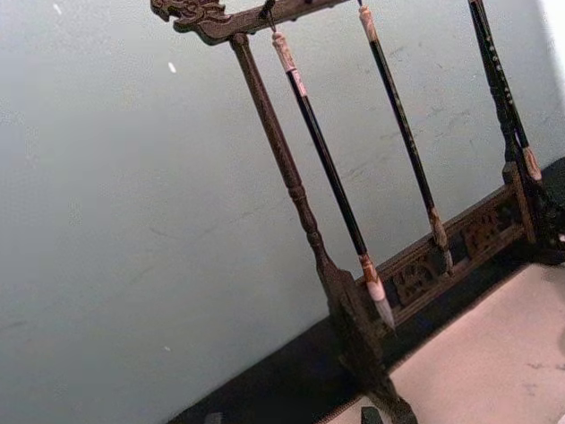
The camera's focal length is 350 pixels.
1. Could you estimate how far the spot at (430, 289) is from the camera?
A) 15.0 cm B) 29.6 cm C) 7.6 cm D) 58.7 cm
B)
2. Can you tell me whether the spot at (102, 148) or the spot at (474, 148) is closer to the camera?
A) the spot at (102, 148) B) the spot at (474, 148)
A)
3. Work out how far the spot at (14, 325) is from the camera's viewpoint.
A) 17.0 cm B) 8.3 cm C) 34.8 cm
C)
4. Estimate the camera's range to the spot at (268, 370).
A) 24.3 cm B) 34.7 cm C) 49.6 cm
B)
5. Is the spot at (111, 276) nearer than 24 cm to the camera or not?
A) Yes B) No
B)
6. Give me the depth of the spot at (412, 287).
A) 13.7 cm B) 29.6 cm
B)
